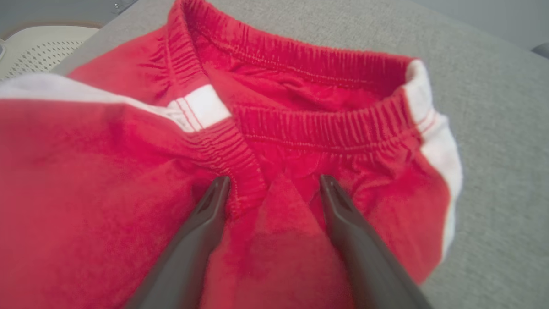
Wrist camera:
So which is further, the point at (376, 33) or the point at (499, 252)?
point at (376, 33)
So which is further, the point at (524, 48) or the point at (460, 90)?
point at (524, 48)
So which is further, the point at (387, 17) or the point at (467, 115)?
point at (387, 17)
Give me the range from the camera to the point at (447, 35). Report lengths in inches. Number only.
5.8
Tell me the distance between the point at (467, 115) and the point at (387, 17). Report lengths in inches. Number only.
3.4
